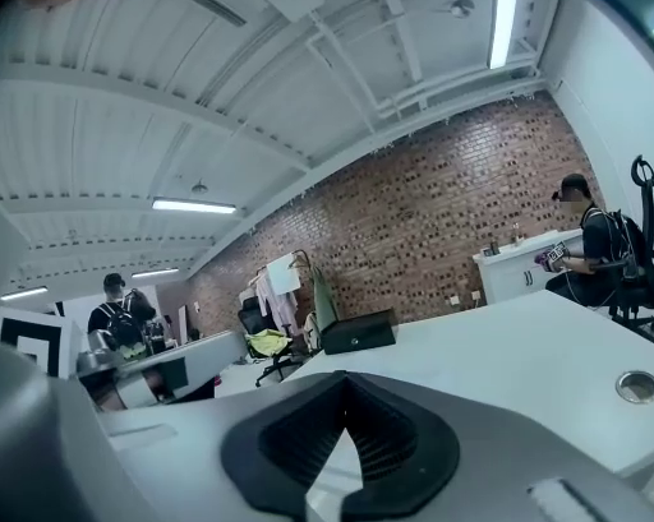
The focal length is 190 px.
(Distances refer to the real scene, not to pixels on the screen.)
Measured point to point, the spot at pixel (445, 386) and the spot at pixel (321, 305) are 1.98m apart.
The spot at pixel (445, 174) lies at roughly 1.80m from the camera.
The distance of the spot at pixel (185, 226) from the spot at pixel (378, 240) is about 3.57m.
